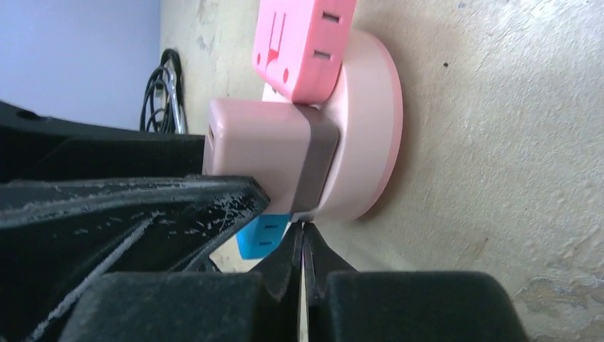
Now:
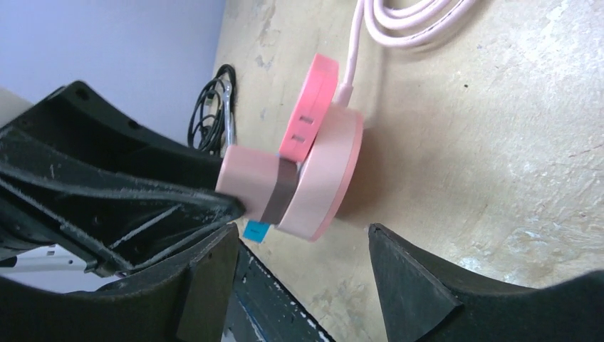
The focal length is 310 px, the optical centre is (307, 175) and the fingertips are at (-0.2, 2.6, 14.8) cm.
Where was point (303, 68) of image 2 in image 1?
[246, 48]
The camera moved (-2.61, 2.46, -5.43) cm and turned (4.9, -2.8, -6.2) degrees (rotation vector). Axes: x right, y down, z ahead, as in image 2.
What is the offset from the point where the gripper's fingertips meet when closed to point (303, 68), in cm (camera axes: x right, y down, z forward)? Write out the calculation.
In image 1: (246, 48)
Lens distortion: small
Corrected for the turn = (246, 48) rotated by (-4.9, 2.8, 6.2) degrees = (275, 74)
Disparity in x = 275 - 303 = -28 px
Pixels from centre = 275 - 307 = -32 px
Depth = (focal length × move right - pixels from centre × move ahead) / disparity = (310 × (-2.61) - (-32) × (-5.43)) / (-28) = (-809.1 - 173.76) / (-28) = -982.86 / (-28) = 35.1 cm
Right of the camera = (x - centre x) × depth / focal length = (303 - 307) × 35.1 / 310 = -0.5 cm
Down from the camera = (y - centre y) × depth / focal length = (68 - 175) × 35.1 / 310 = -12.1 cm
From the fingertips = (right, down, depth) - fingertips = (-0.5, -12.1, 35.1) - (-0.2, 2.6, 14.8) = (-0.3, -14.7, 20.3) cm
Between the fingers? no
